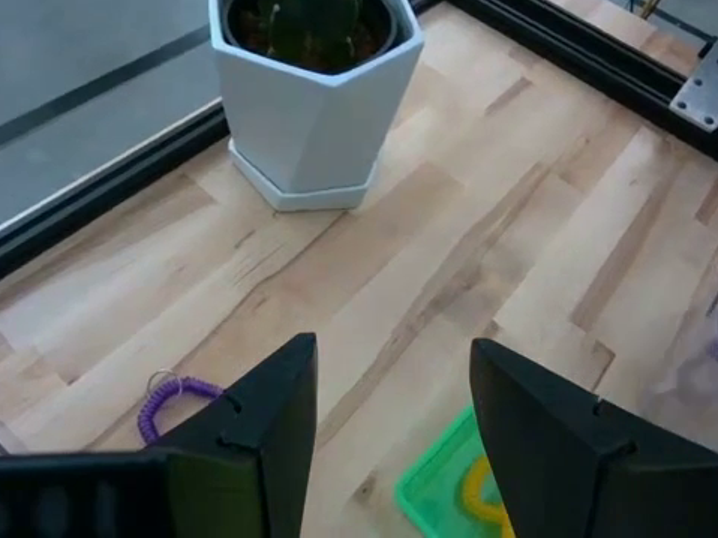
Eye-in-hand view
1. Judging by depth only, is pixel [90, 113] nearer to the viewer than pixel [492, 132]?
No.
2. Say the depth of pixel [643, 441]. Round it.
6 cm.
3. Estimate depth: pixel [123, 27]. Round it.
184 cm.
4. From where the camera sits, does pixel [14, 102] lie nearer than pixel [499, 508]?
No.
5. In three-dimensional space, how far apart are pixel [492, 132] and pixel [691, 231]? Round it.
20 cm.
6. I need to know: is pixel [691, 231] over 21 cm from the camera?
Yes.
